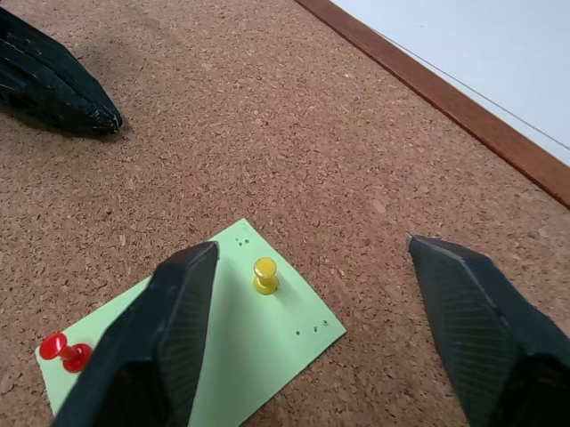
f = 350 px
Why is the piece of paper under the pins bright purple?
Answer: The paper under the pins is pale green, not purple.
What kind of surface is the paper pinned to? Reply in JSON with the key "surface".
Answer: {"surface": "cork board"}
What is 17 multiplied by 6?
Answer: 102
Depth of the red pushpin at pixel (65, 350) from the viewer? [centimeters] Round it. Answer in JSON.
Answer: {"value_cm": 9}
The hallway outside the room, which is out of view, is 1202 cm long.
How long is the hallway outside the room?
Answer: 1202 cm
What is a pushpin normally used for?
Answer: Fastening paper to a board
